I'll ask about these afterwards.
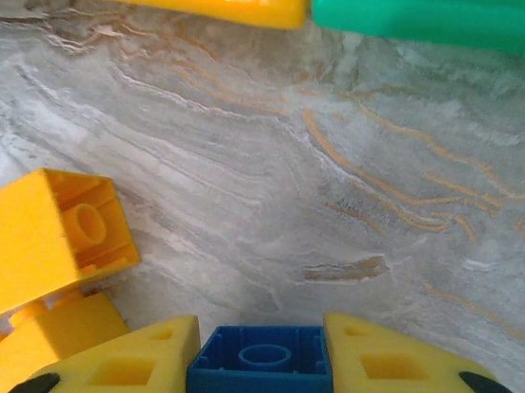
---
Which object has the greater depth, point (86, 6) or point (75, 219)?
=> Point (86, 6)
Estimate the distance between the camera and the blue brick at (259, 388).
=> Roughly 0.074m
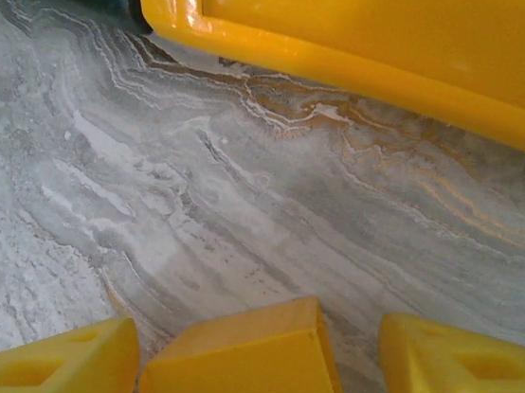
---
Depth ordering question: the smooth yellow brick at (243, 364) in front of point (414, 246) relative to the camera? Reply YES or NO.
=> YES
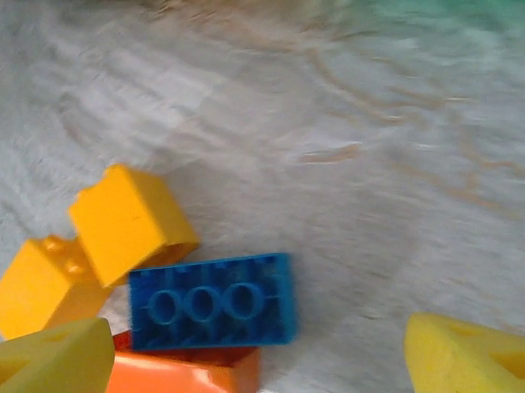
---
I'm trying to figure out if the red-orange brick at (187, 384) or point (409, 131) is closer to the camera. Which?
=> The red-orange brick at (187, 384)
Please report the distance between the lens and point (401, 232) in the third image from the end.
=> Roughly 0.108m
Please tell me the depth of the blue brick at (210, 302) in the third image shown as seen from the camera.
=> Roughly 0.143m
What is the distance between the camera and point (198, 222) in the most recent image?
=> Roughly 0.169m
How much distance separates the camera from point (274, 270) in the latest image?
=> Roughly 0.137m
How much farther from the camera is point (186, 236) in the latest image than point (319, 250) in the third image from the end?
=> 0.045m
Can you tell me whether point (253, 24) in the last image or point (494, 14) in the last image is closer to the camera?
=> Point (494, 14) in the last image
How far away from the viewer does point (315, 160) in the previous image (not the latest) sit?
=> Roughly 0.108m
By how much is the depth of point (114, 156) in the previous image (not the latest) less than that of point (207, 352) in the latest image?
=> 0.024m
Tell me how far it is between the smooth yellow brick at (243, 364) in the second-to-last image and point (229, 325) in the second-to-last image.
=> Roughly 0.021m
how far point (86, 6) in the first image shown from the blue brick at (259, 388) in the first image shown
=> Roughly 0.138m
